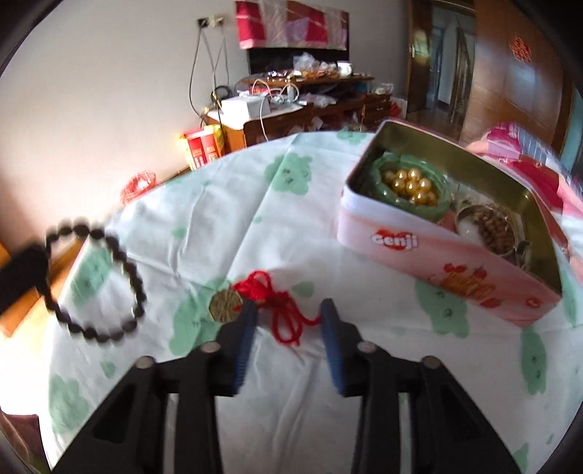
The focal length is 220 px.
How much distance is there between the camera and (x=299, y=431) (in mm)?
82

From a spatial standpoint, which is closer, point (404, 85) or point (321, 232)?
point (321, 232)

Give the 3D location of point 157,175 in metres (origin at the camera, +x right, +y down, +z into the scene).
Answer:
(-0.808, -0.468, 1.201)

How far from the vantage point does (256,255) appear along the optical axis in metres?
0.152

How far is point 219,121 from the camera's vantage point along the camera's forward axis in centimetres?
103.6

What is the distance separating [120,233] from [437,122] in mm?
3567

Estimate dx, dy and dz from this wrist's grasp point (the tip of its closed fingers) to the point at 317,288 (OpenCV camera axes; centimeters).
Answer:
(1.9, -1.3, 0.6)

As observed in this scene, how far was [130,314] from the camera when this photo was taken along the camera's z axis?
12.1 cm

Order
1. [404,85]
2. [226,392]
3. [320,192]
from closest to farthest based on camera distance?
[226,392]
[320,192]
[404,85]

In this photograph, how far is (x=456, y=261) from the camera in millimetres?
106

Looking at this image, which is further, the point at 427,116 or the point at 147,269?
the point at 427,116

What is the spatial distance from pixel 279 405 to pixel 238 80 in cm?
153.8

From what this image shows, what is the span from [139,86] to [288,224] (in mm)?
1322

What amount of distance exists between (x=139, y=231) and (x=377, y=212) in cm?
18.8

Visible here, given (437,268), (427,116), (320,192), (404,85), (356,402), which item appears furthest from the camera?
(427,116)

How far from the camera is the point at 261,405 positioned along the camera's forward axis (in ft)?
0.299

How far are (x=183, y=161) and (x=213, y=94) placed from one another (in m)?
0.473

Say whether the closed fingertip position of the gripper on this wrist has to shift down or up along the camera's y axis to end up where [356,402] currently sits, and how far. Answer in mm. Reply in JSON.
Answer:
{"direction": "down", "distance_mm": 41}

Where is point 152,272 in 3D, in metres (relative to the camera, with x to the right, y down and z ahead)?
(-0.096, 0.017, 0.142)

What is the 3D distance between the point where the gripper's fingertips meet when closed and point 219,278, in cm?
4.8

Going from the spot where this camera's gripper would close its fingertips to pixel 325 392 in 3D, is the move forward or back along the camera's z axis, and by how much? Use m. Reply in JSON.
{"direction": "back", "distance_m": 0.034}

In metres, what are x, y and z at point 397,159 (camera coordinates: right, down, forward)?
(0.091, -0.072, 0.152)

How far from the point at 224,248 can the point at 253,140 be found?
0.999 m

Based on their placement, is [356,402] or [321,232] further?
[321,232]

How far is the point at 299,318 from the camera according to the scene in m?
0.121

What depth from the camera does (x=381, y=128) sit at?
17.3cm

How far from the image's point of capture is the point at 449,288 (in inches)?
4.78
